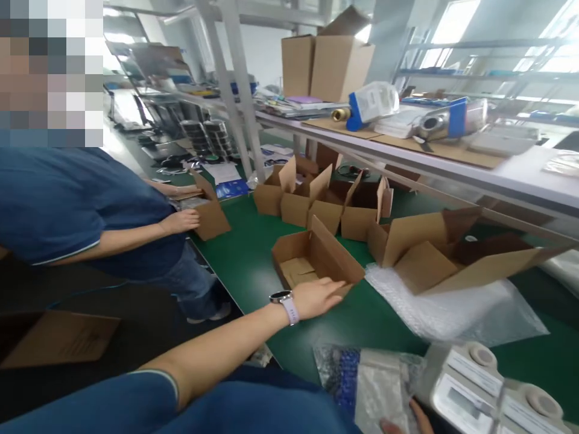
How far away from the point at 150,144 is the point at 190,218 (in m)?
1.446

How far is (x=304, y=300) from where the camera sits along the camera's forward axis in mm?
326

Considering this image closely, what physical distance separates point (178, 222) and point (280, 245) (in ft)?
1.011

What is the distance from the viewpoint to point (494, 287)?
0.520 meters

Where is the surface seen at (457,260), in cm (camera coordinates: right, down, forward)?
(71.1, 24.3, 75.0)

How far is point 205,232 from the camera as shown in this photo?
70.5 cm

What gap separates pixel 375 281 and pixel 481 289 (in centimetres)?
30.2

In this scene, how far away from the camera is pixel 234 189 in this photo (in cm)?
107.3

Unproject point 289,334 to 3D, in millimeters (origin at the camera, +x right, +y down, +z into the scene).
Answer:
(0, 431, 508)

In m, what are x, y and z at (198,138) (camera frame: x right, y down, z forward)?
(-0.573, -0.662, 1.245)

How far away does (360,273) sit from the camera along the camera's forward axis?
36.4 cm

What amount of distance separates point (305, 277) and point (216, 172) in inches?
39.50

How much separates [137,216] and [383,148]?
2.264 ft

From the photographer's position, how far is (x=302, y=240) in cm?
56.9

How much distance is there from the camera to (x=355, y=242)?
0.734 m

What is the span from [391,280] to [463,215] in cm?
31.1

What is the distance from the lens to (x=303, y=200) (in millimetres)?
671

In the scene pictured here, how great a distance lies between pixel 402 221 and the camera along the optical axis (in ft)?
1.467
